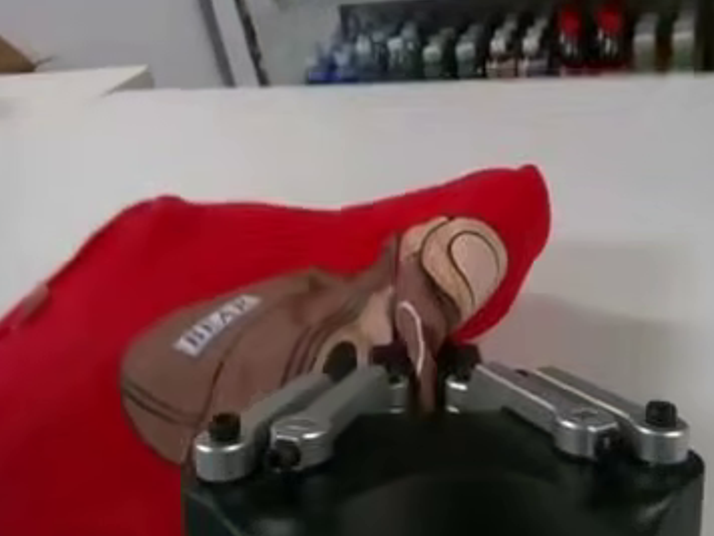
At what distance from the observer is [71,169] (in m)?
0.568

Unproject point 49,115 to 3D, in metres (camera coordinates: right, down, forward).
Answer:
(-0.311, -0.156, 0.719)

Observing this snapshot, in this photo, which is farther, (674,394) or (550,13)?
(550,13)

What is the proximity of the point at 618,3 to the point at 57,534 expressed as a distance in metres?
1.412

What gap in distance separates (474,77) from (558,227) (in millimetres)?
1127

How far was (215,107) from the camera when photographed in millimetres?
624

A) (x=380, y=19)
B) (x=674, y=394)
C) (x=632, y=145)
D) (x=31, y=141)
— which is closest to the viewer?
(x=674, y=394)

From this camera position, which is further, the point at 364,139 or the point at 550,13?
the point at 550,13

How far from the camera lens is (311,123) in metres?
0.539

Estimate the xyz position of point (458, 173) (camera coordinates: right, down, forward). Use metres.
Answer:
(0.064, -0.059, 0.411)

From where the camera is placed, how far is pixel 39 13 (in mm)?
2530

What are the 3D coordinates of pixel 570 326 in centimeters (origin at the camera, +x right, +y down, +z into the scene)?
(9.1, 2.5, 27.5)

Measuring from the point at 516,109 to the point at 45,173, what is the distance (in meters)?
0.384

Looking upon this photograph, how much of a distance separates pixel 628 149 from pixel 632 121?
4.1 cm

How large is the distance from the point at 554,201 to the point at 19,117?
0.604 metres

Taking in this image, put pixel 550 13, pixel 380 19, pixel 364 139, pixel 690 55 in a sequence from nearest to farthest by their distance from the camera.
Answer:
1. pixel 364 139
2. pixel 690 55
3. pixel 550 13
4. pixel 380 19

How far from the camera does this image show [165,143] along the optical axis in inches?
22.42

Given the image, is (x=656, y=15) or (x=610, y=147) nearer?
(x=610, y=147)

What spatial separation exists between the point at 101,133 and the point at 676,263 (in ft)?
1.713

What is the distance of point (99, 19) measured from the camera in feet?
8.045

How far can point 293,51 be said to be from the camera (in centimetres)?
158.0

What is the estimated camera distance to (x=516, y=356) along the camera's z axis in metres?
0.268

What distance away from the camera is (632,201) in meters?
0.340
